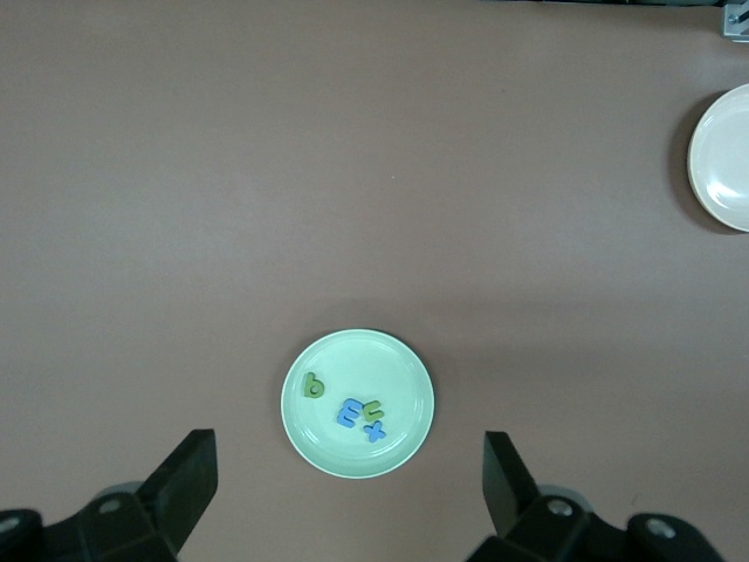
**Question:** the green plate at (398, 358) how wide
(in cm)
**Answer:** It measures about 20.1 centimetres.

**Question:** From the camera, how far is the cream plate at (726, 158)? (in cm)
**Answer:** It's 61.7 centimetres away.

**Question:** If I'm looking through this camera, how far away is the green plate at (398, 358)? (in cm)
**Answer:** It's roughly 61.3 centimetres from the lens.

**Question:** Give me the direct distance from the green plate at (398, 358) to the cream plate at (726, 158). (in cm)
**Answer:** Roughly 52.6 centimetres.

